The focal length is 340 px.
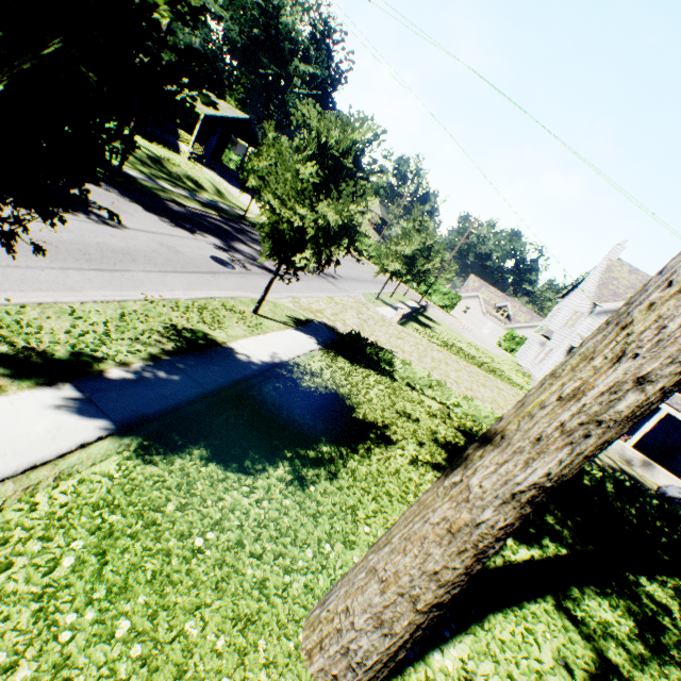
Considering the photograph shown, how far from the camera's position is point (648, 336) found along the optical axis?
2.11m

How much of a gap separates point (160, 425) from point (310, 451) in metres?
2.56

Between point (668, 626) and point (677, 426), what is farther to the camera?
point (677, 426)

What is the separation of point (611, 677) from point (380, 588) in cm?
435

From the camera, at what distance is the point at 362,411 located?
8.71 metres

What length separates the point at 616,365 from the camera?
7.16 feet

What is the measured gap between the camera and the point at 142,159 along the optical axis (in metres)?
22.3

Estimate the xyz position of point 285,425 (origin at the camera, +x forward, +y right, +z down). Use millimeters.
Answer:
(6719, -1081, 1669)

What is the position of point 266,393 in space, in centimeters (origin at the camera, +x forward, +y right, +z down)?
(736, -160, 114)

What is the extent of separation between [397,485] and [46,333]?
257 inches

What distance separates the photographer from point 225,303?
399 inches

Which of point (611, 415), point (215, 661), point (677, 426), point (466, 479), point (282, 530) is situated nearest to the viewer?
point (611, 415)

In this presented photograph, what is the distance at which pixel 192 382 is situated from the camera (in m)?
6.37

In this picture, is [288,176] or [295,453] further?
[288,176]

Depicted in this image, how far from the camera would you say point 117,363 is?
5.74 m

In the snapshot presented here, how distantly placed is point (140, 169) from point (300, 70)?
66440 millimetres

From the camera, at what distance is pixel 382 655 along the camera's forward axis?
296 centimetres

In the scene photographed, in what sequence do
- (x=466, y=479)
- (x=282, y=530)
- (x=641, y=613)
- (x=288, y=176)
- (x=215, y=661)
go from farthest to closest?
(x=288, y=176) → (x=641, y=613) → (x=282, y=530) → (x=215, y=661) → (x=466, y=479)

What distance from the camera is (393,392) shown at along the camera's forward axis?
10.6 meters

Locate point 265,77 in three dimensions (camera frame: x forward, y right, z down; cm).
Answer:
(7594, -1673, -5873)

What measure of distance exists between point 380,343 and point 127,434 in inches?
490

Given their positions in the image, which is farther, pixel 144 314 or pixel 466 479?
pixel 144 314

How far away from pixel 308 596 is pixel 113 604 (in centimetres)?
194
